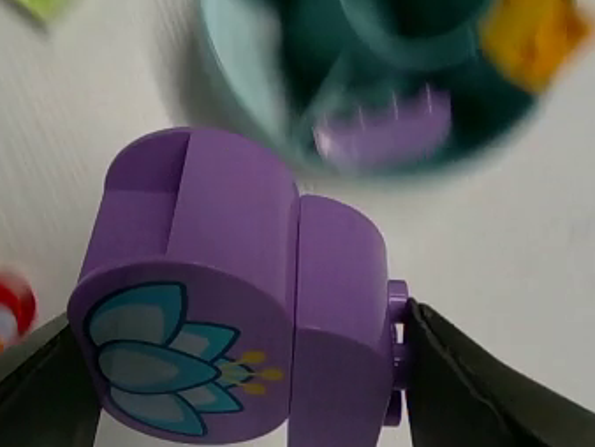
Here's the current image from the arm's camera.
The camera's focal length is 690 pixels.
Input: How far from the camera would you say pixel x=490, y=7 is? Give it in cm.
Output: About 24.1cm
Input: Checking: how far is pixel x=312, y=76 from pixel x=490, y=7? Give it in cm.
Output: About 9.1cm
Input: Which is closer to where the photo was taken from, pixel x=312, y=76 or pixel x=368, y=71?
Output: Pixel x=368, y=71
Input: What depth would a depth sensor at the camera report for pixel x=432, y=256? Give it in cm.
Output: About 36.7cm
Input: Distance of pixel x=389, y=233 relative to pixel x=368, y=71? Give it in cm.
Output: About 12.1cm
